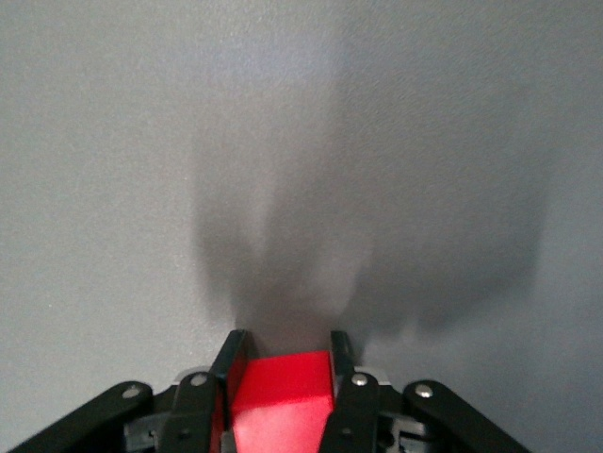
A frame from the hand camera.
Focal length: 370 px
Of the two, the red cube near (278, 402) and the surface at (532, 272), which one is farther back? The surface at (532, 272)
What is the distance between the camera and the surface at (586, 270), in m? 0.145 m
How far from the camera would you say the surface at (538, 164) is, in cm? 13.9 cm
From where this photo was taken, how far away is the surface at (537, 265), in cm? 14.6 cm
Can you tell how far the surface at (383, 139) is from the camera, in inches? 5.5 in
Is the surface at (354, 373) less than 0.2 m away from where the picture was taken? Yes
